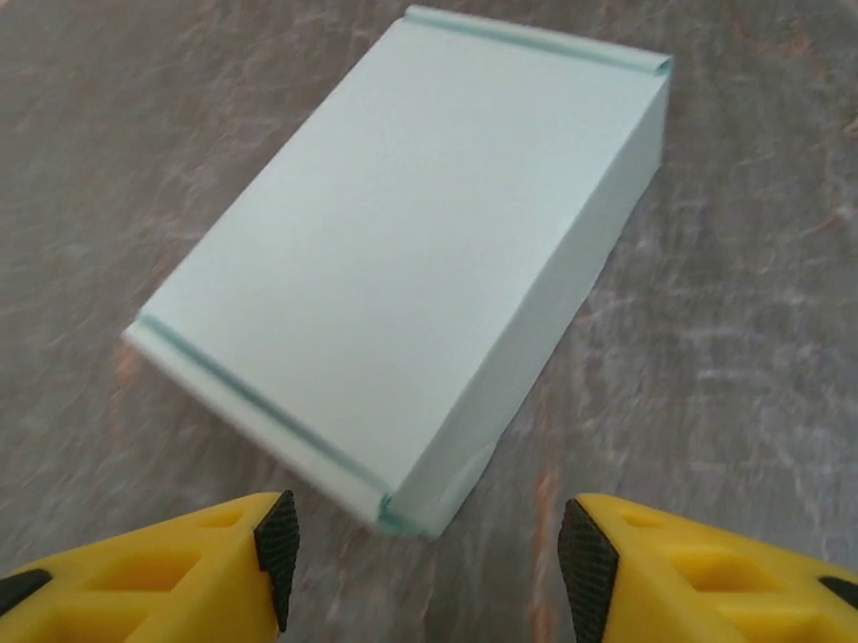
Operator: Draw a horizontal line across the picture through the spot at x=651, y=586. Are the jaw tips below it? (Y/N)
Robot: N.
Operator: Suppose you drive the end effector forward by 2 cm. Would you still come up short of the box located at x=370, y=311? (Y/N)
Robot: Y.
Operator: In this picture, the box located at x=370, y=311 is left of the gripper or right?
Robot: Should be left.
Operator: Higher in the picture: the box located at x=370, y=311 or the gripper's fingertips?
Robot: The box located at x=370, y=311 is higher in the picture.
